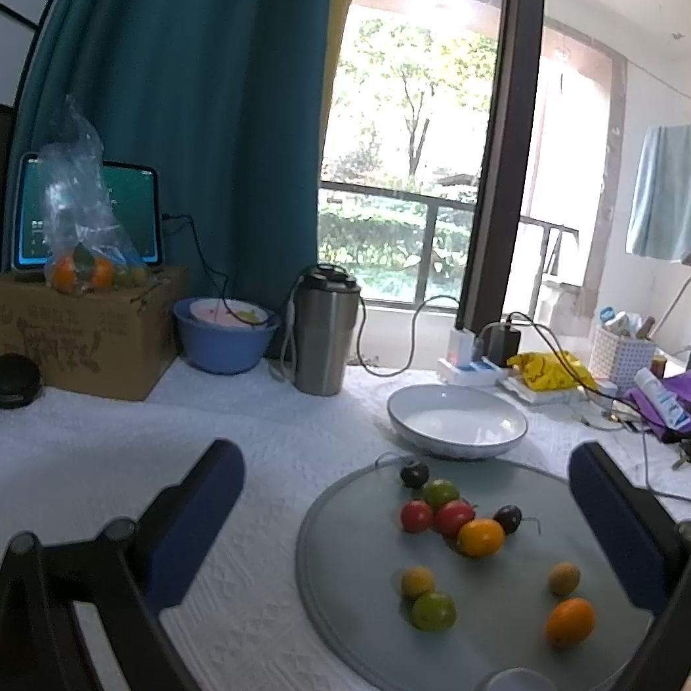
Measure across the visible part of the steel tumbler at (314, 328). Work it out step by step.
Physical span ≈ 8.0 cm
Edges: (293, 325), (352, 335)
Span in pixels = √((352 - 293)² + (335 - 325)²) = 60 px
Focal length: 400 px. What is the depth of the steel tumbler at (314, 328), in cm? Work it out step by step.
Distance from the camera = focal length × physical span / span in pixels = 400 × 8.0 / 60 = 53.3 cm
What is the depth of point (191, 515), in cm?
7.7
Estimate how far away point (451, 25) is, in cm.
112.2
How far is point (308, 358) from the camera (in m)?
0.527
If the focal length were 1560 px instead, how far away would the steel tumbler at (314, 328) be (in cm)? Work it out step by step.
Distance from the camera = focal length × physical span / span in pixels = 1560 × 8.0 / 60 = 208.0 cm
